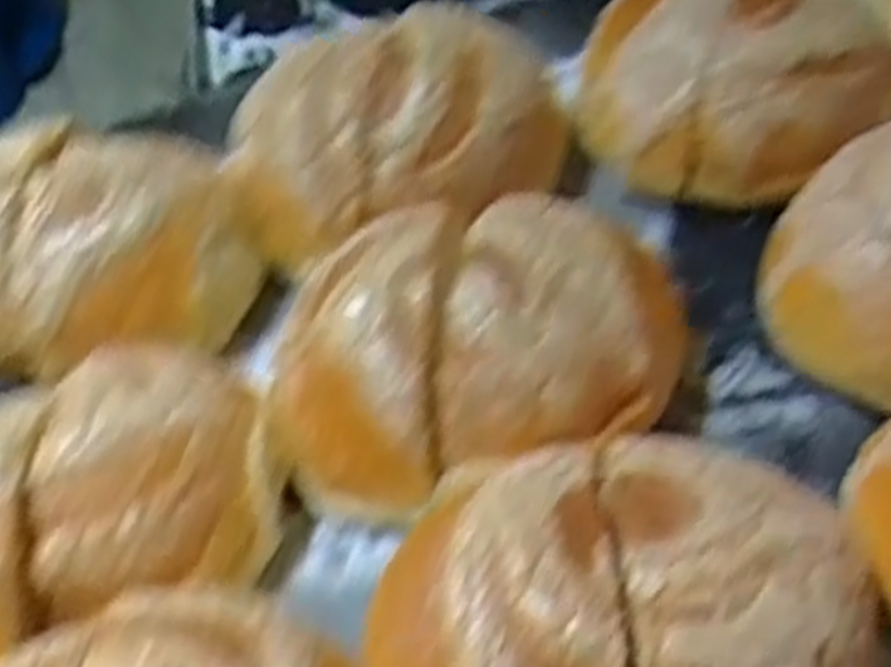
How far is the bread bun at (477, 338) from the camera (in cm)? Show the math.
Edges: (276, 357), (686, 357)
Real span ≈ 14.0 cm
Span in the image = 686 − 276 = 410 px
Focal length ≈ 1190 px
Distance from the camera = focal length × real span ÷ span in the image = 1190 × 14.0 ÷ 410 = 40.6 cm
